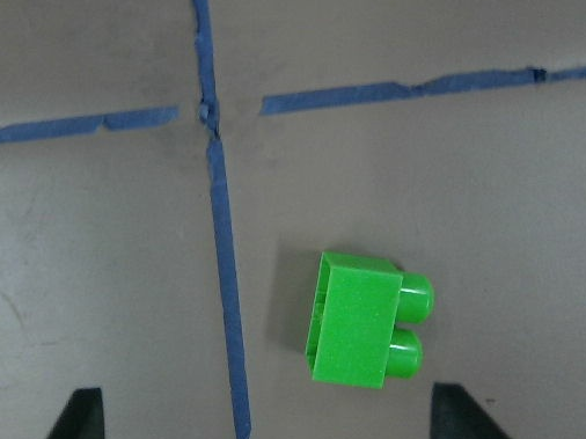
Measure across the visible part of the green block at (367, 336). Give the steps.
True size ≈ 6.7 cm
Opposite edges: (359, 385), (381, 259)
Size in the image = √((381 − 359)² + (385 − 259)²) = 128 px
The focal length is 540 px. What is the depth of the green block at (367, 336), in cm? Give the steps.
Depth = focal length × true size ÷ size in the image = 540 × 6.7 ÷ 128 = 28.3 cm
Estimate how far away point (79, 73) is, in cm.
29.6
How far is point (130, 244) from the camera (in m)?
0.311
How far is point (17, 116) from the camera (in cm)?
30.1
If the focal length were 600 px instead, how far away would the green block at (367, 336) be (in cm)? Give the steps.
Depth = focal length × true size ÷ size in the image = 600 × 6.7 ÷ 128 = 31.4 cm
